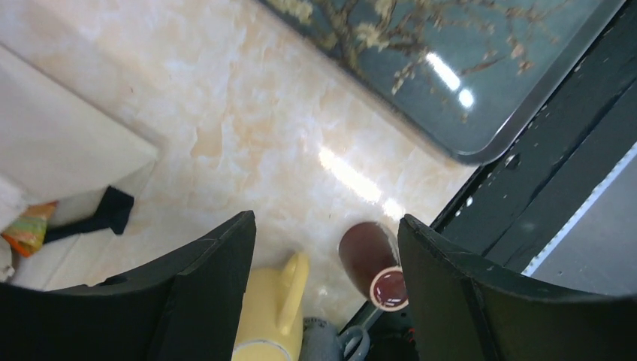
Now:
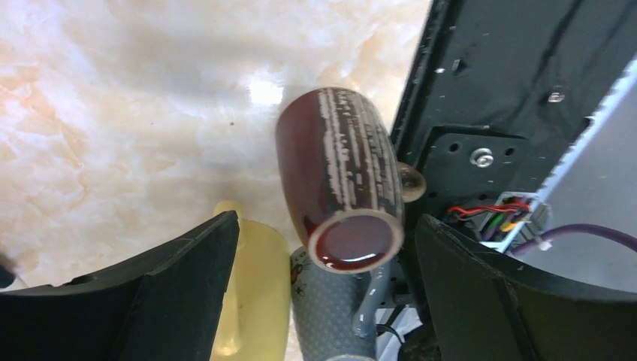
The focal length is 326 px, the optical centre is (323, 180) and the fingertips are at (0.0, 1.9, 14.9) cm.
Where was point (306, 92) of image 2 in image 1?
[372, 220]
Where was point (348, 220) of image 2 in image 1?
[389, 274]
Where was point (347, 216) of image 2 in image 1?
[389, 271]
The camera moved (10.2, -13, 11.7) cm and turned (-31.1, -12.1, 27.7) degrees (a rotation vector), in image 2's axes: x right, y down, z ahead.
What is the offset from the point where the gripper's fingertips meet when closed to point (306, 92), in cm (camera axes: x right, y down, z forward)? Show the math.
Same point in image 1: (372, 220)
Lens distortion: small
Without the rotation = (372, 220) rotated by (31.1, 12.1, -27.7) degrees = (422, -16)
Parallax in x = 422 - 306 = 116 px
Pixels from centre = 422 - 323 = 99 px
Depth = (focal length * move right - pixels from centre * move ahead) / parallax = (326 * 10.2 - 99 * 11.7) / 116 = (3325.2 - 1158.3) / 116 = 2166.9 / 116 = 18.7 cm
Right of the camera = (x - centre x) * depth / focal length = (306 - 323) * 18.7 / 326 = -1.0 cm
Down from the camera = (y - centre y) * depth / focal length = (92 - 180) * 18.7 / 326 = -5.0 cm
Offset = (right, down, depth) - fingertips = (-1.0, -5.0, 18.7) - (0.0, 1.9, 14.9) = (-1.0, -6.9, 3.8) cm
Between the fingers? no
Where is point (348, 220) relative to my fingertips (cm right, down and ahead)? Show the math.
Same point in image 1: (389, 274)
Lens distortion: small
Without the rotation = (389, 274) rotated by (31.1, 12.1, -27.7) degrees = (462, 34)
Parallax in y = 34 - 220 = -186 px
Pixels from centre = 34 - 180 = -146 px
Depth = (focal length * move down - pixels from centre * move ahead) / parallax = (326 * (-13) - (-146) * 11.7) / (-186) = (-4238 - (-1708.2)) / (-186) = -2529.8 / (-186) = 13.6 cm
Right of the camera = (x - centre x) * depth / focal length = (348 - 323) * 13.6 / 326 = 1.0 cm
Down from the camera = (y - centre y) * depth / focal length = (220 - 180) * 13.6 / 326 = 1.7 cm
Offset = (right, down, depth) - fingertips = (1.0, 1.7, 13.6) - (0.0, 1.9, 14.9) = (1.0, -0.2, -1.3) cm
Between the fingers? maybe
